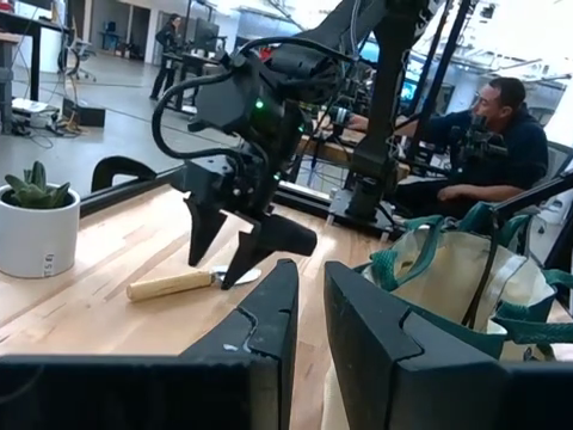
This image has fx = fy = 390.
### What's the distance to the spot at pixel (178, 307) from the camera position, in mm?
Approximately 393 mm.

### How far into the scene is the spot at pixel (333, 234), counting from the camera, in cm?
Somewhere near 74.8 cm.

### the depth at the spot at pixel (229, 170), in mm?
Looks like 392 mm.

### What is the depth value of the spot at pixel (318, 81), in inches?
Looks like 15.5 in.

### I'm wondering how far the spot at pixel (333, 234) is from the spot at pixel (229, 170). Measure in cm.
Somewhere around 39.4 cm.

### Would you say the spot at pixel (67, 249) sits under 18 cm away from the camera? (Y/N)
N

